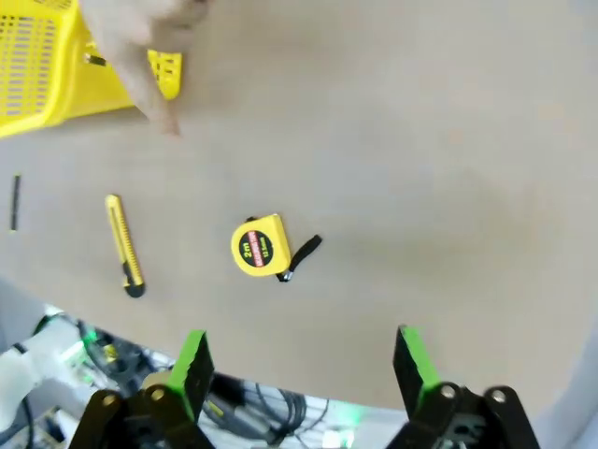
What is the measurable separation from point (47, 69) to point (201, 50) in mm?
302

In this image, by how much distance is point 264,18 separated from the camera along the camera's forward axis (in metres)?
0.304

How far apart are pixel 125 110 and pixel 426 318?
1.430 feet

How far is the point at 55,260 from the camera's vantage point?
0.498 metres

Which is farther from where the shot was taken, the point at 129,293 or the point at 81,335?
the point at 81,335

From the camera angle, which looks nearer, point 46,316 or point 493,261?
point 493,261

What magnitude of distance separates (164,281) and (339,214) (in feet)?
0.804

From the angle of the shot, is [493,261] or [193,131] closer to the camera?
[493,261]

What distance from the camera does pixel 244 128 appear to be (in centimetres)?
33.9

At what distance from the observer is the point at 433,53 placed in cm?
26.8

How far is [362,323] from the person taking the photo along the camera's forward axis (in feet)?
1.145

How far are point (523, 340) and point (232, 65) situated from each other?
430mm

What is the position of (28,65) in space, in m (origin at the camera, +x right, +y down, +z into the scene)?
(-0.417, -0.259, 0.353)

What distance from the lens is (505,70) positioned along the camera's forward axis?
0.250 m

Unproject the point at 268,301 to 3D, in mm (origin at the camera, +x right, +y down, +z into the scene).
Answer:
(-35, 76, 377)

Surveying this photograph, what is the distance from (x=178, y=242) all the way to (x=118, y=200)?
0.110 meters

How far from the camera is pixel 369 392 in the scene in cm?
36.6

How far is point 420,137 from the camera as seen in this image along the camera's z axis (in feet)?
0.952

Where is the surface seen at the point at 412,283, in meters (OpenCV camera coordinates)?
(0.112, 0.049, 0.323)

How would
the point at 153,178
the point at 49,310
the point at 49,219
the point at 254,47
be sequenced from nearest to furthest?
the point at 254,47 < the point at 153,178 < the point at 49,219 < the point at 49,310

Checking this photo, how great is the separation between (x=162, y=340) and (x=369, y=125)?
0.393 meters

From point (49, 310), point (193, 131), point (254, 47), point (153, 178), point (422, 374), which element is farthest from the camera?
point (49, 310)

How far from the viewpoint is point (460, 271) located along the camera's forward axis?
306 millimetres
